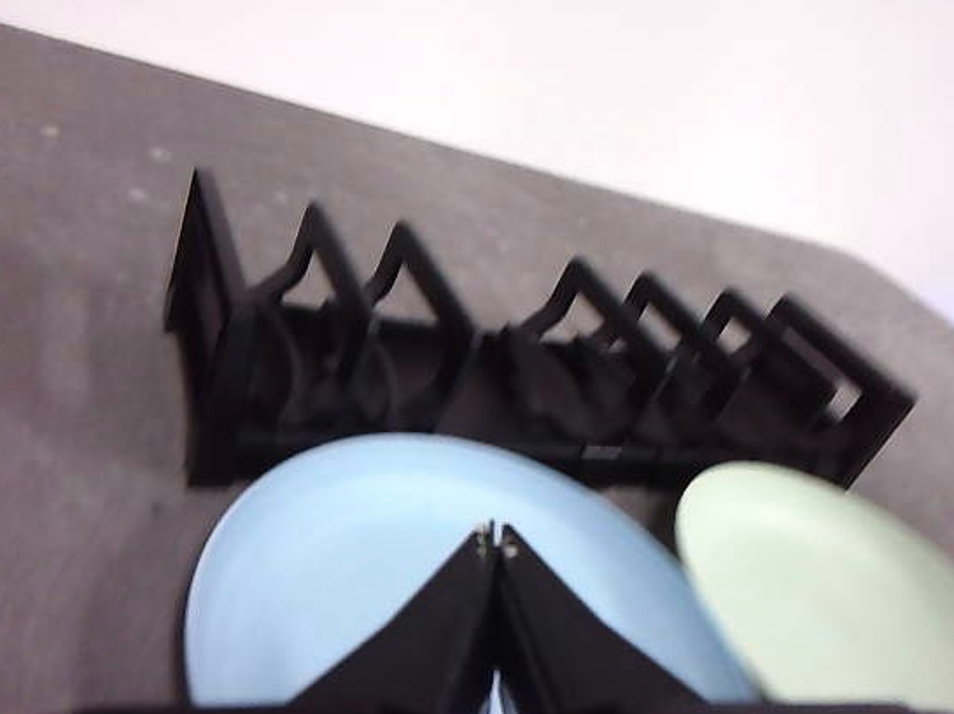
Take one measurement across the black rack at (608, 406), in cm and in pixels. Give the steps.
Physical size ≈ 40.7 cm
Edges: (166, 320), (859, 469)
Size in the image = sqrt((859 - 166)^2 + (469 - 320)^2) = 709 px
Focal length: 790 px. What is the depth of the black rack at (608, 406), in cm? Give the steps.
Depth = focal length * physical size / size in the image = 790 * 40.7 / 709 = 45.3 cm
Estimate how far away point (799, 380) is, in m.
0.490
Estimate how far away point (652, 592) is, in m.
0.338
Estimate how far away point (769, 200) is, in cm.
104.3
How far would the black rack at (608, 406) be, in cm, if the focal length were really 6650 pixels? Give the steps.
Depth = focal length * physical size / size in the image = 6650 * 40.7 / 709 = 381.7 cm
